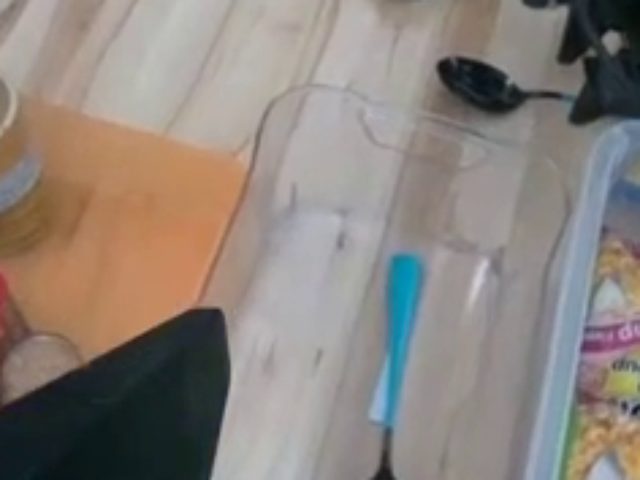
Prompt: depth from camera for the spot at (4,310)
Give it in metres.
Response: 0.447 meters.

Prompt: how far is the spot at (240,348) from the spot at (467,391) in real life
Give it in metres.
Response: 0.135 meters.

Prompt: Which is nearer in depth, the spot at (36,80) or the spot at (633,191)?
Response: The spot at (633,191).

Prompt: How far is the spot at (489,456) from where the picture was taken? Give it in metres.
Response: 0.502 meters.

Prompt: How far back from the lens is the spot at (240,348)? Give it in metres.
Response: 0.521 meters.

